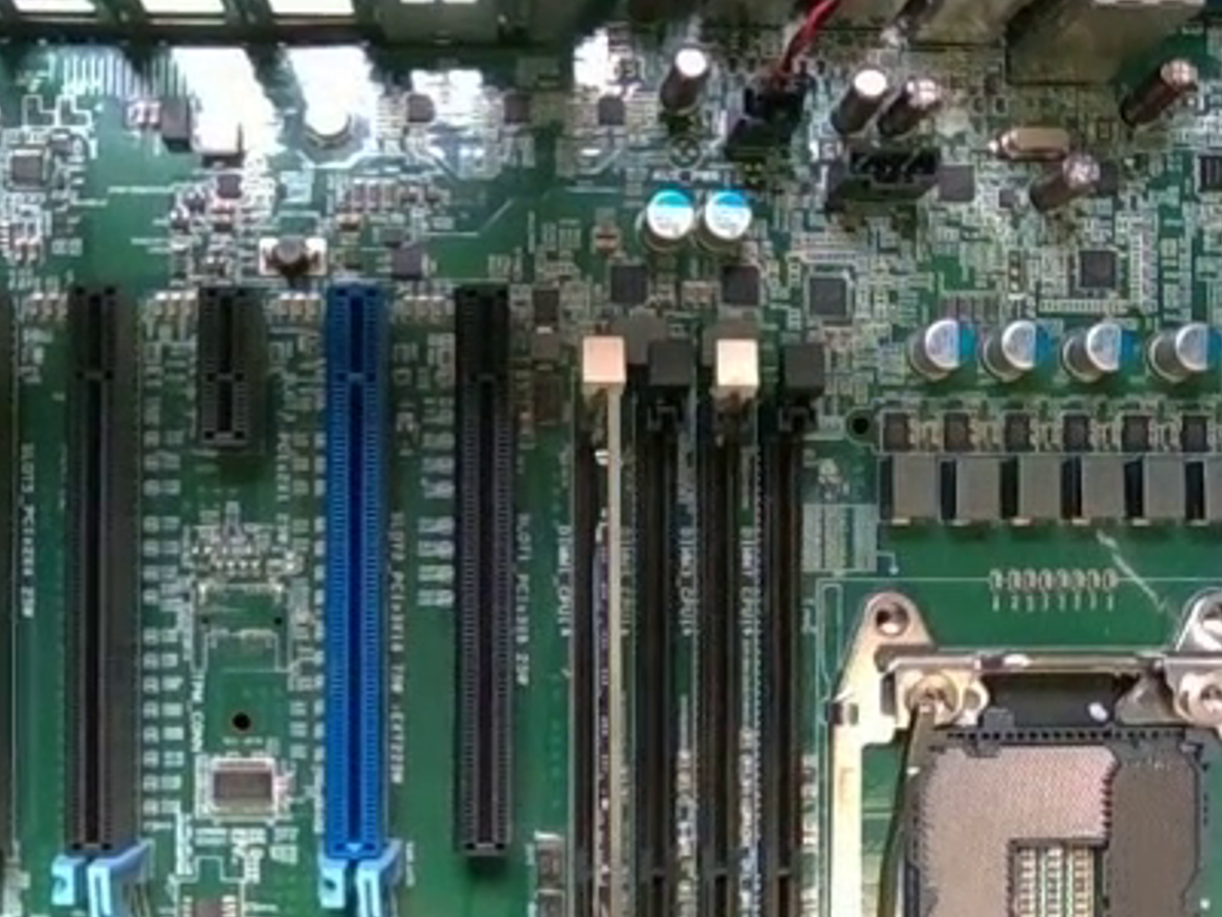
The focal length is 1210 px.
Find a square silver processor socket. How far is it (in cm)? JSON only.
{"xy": [1061, 884], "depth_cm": 20.1}
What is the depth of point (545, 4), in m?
0.200
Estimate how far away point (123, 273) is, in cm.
19.8
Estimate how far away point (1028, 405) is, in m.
0.202
